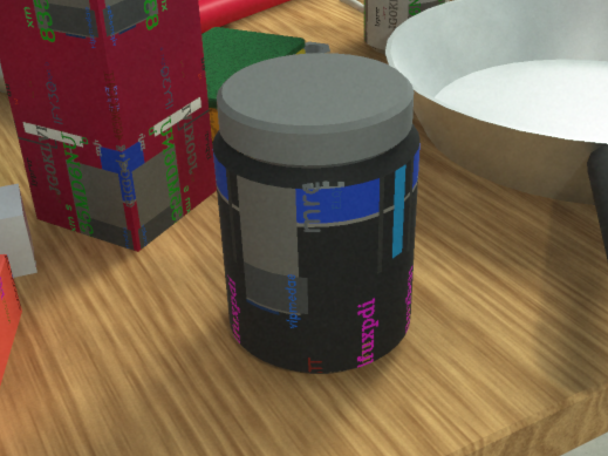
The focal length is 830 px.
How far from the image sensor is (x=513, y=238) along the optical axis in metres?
0.39

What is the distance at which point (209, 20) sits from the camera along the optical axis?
641 millimetres

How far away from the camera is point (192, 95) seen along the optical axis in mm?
399

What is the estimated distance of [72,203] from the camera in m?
0.40

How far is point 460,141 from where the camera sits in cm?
42.8

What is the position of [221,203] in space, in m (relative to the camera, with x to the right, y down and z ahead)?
(-0.029, -0.009, 0.295)

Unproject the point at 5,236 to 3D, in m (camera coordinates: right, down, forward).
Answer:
(-0.133, 0.004, 0.365)

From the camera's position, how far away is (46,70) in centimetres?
36.1

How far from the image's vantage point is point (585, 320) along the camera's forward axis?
34.0 centimetres

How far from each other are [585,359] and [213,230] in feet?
0.59

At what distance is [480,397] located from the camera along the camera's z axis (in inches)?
11.96

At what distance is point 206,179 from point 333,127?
0.582ft
